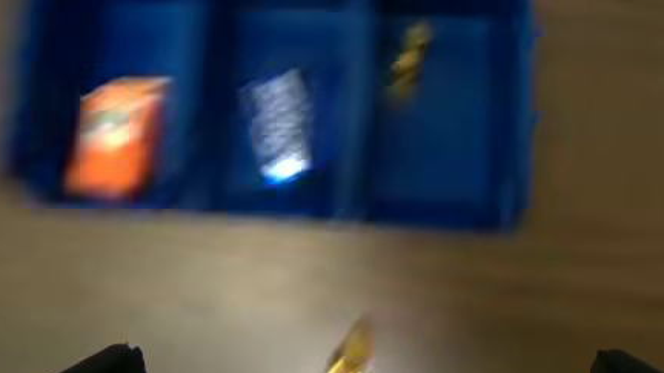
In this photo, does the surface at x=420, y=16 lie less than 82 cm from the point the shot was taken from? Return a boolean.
true
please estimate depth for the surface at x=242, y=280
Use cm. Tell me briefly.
The range from the camera to the surface at x=242, y=280 is 34.4 cm.
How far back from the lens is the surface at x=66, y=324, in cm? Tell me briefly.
Seen from the camera, the surface at x=66, y=324 lies at a depth of 34.9 cm.
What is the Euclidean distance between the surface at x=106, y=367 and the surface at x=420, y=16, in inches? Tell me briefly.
From the surface at x=106, y=367 to the surface at x=420, y=16 it is 12.8 in.
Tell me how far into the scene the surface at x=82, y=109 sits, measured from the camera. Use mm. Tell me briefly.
The camera is separated from the surface at x=82, y=109 by 341 mm.
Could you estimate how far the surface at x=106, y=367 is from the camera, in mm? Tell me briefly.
The surface at x=106, y=367 lies at roughly 86 mm from the camera.
